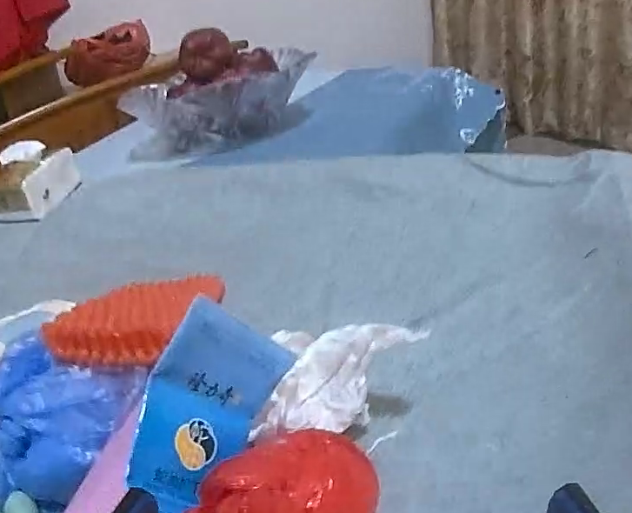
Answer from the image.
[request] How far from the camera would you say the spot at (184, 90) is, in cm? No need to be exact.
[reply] 67 centimetres
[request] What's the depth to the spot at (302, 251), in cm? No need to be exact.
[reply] 36 centimetres
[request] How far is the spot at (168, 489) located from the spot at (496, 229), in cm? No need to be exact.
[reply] 25 centimetres
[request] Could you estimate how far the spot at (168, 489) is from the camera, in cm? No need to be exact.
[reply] 16 centimetres
